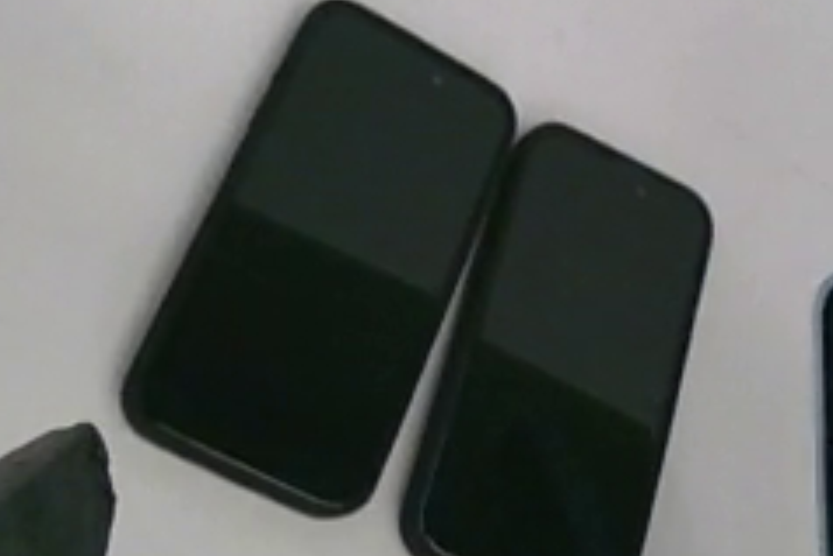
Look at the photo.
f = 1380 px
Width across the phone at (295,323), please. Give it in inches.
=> 3 in
